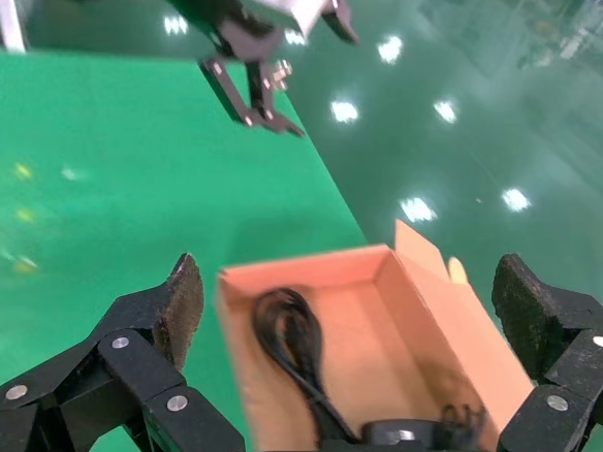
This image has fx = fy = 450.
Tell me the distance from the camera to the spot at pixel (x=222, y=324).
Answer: 41.1 cm
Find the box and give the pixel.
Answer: (x=454, y=317)
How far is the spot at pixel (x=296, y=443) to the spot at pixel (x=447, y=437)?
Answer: 13.3 cm
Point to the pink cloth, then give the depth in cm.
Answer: no pink cloth visible
